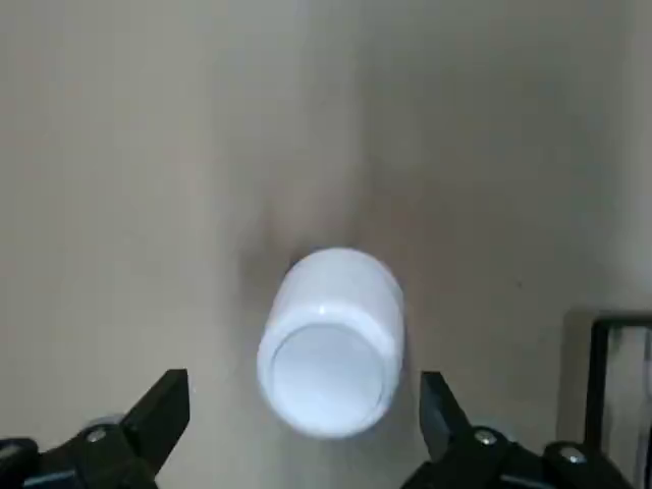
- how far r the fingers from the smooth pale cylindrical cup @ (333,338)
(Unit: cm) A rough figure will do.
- 2 centimetres, roughly.
